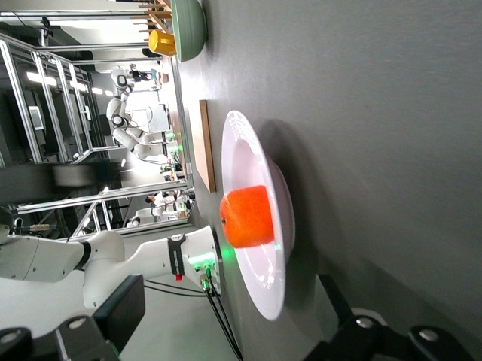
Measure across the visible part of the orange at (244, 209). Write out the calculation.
Physical size ~ 6.1 cm
Edges: (241, 188), (251, 247)
Size in pixels = sqrt((251 - 241)**2 + (247 - 188)**2) = 60 px
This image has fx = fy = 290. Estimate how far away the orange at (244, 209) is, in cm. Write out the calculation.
Distance = focal length * physical size / size in pixels = 290 * 6.1 / 60 = 29.5 cm
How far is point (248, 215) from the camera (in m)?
0.287
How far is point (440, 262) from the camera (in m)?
0.123
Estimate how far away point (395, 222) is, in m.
0.146
